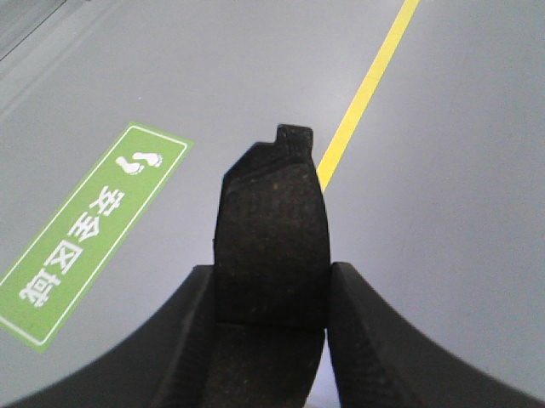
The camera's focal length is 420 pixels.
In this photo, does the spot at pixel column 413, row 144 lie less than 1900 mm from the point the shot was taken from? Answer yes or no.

yes

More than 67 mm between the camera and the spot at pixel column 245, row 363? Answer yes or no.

yes

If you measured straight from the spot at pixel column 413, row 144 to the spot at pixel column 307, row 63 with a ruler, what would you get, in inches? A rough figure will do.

Best guess: 14 in.

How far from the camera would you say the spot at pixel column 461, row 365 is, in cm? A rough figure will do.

It's roughly 7 cm from the lens.

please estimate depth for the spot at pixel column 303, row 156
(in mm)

Roughly 118 mm from the viewpoint.

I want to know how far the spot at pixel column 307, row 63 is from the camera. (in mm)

1156 mm, roughly.

